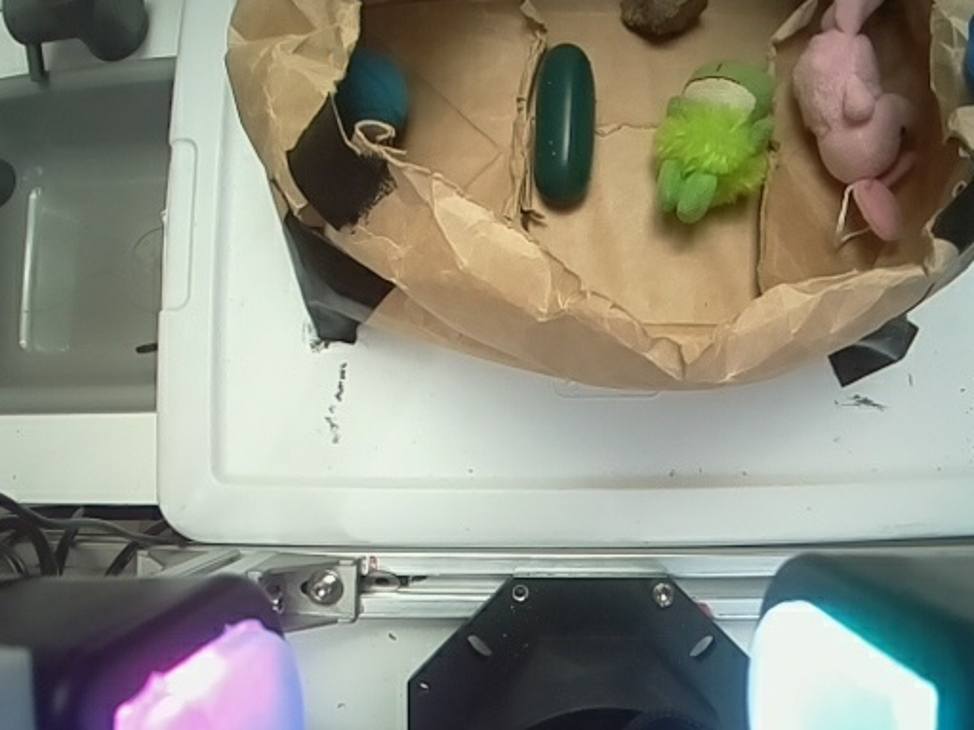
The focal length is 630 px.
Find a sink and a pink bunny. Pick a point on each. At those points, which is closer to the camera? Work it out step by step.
Sink: pixel (60, 248), depth ≈ 36.4 cm
Pink bunny: pixel (852, 100), depth ≈ 24.5 cm
Compare the depths: 24.5 < 36.4
Closer to the camera: pink bunny
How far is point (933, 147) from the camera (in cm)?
24.6
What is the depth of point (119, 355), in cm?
35.9
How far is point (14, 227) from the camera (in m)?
0.36
